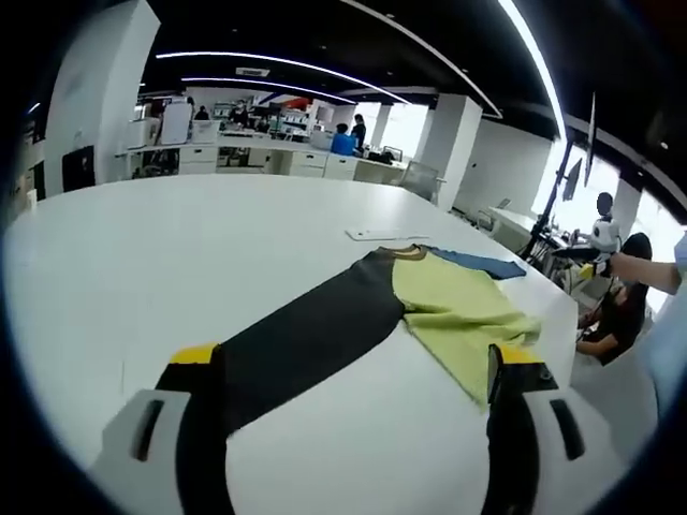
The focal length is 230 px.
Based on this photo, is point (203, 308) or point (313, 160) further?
point (313, 160)

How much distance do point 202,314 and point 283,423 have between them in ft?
0.552

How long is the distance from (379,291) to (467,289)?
212mm

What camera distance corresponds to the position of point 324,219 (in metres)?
0.596

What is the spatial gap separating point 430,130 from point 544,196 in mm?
2738

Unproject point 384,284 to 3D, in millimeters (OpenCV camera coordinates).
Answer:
(54, 57, 390)

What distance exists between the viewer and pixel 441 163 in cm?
387.2

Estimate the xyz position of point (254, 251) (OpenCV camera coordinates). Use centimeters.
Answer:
(-18.1, -0.1, 38.5)

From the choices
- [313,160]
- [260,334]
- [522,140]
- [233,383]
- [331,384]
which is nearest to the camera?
[233,383]

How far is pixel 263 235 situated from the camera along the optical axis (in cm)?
44.4

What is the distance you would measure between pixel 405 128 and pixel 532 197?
371.2 centimetres

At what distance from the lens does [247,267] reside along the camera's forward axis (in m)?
0.341

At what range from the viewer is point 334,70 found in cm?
381.3

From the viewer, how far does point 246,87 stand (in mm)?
4749

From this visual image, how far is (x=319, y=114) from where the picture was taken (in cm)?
448.1

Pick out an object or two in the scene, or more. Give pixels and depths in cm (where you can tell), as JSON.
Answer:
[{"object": "seated person", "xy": [617, 323]}, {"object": "thin pale strip", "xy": [386, 233], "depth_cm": 61.0}, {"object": "white table", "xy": [162, 258], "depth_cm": 28.8}, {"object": "blue sleeve", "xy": [479, 261], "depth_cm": 61.4}, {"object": "brown collar", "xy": [405, 253], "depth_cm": 51.9}, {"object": "dark grey sleeve", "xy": [311, 338], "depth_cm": 25.8}]

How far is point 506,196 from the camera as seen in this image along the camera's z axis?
3.926 m

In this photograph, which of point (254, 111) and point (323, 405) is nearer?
point (323, 405)
